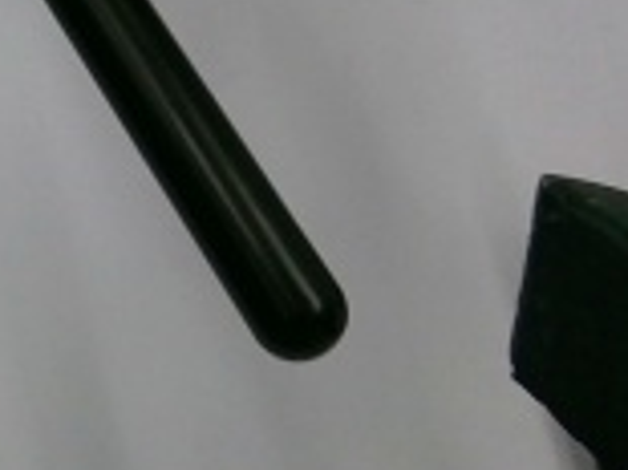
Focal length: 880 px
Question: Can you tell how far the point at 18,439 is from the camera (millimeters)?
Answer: The depth is 194 mm.

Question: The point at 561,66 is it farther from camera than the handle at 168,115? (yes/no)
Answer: yes

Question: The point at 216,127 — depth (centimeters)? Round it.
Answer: Roughly 11 cm from the viewpoint.

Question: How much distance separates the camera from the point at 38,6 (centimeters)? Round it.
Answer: 22 cm, roughly.

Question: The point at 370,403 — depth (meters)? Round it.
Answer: Looks like 0.25 m.

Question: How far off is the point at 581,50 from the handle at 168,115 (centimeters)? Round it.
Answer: approx 26 cm

